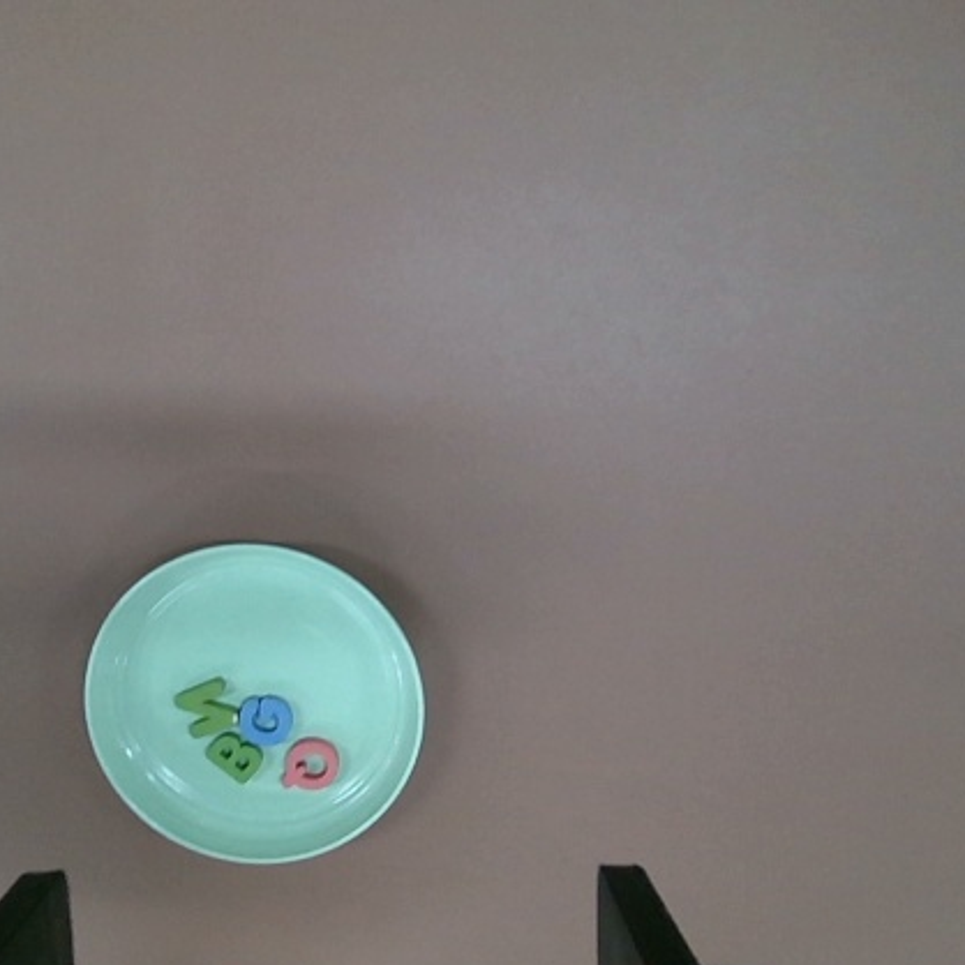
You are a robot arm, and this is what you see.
camera depth of the plate at (252, 682) = 53.9 centimeters
the plate at (252, 682) span across = 19.7 centimeters
